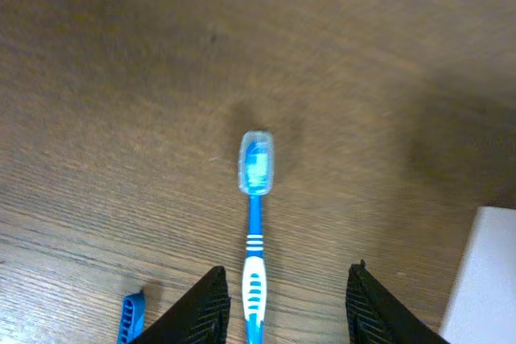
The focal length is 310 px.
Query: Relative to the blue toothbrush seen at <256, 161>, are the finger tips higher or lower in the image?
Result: The finger tips are lower in the image.
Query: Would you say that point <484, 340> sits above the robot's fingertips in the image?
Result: No.
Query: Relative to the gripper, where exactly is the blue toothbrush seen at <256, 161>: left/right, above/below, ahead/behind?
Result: It needs 2 cm left, 0 cm up and 9 cm forward.
